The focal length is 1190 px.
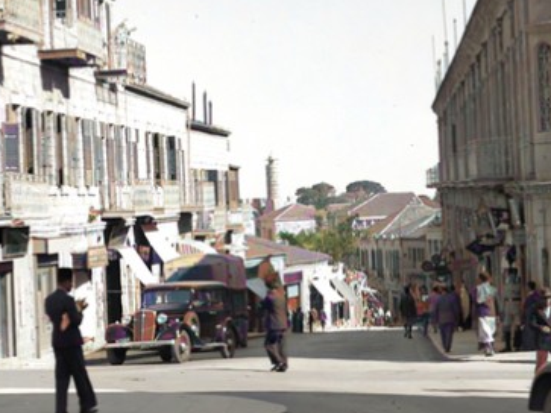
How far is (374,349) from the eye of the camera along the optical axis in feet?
95.9

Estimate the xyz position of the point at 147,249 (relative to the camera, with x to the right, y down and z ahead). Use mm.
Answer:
(-4275, 1450, 39619)

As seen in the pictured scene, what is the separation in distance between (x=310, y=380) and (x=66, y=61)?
1518cm

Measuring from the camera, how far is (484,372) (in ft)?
67.7

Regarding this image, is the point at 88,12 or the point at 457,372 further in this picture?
the point at 88,12

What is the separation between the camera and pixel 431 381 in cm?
1885

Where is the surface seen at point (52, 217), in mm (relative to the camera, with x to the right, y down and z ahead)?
(-5754, 296, 30346)

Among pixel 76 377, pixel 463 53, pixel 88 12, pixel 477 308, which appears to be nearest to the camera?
pixel 76 377

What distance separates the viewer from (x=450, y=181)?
37790 mm

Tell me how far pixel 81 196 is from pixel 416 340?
10299mm

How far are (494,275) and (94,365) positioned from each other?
1369cm

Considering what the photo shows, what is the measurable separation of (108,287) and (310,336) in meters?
6.61

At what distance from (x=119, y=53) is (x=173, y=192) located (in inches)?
325

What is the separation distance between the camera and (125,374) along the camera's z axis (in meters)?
21.2

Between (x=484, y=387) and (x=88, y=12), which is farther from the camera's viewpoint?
(x=88, y=12)

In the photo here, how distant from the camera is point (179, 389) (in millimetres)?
17868

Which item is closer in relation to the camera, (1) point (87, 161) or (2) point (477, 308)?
(2) point (477, 308)

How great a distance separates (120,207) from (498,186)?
1316 centimetres

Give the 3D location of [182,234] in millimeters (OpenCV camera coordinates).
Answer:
(-3605, 1091, 46045)

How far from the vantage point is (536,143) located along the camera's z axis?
2432 cm

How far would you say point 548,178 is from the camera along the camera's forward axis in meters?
24.1

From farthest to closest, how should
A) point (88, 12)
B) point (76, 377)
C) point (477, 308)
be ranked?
point (88, 12), point (477, 308), point (76, 377)

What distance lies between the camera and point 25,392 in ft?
51.9
